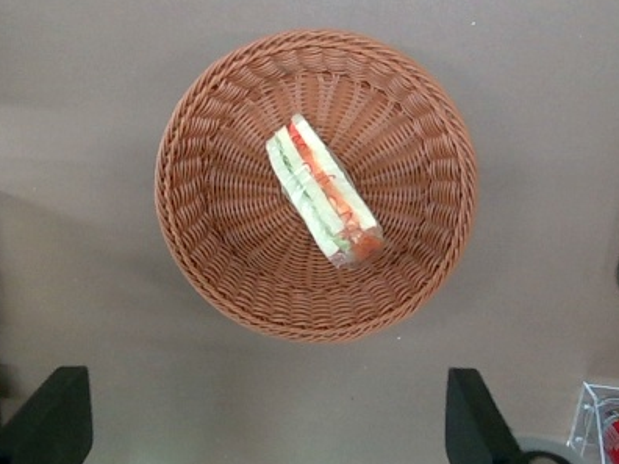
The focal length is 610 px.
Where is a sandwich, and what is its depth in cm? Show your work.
Location: (324, 196)
Opposite edges: (295, 209), (346, 176)
Size in the image = sqrt((346 - 295)^2 + (209 - 176)^2) = 61 px
Real size ≈ 5.2 cm
Depth = focal length * real size / size in the image = 610 * 5.2 / 61 = 52.0 cm
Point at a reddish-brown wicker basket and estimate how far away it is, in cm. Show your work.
Location: (207, 238)
Opposite edges: (155, 185), (477, 185)
Size in the image = 477 - 155 = 322 px
Real size ≈ 29.2 cm
Depth = focal length * real size / size in the image = 610 * 29.2 / 322 = 55.3 cm
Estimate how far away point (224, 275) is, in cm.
59.3
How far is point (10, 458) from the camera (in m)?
0.111
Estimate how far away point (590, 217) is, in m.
0.602
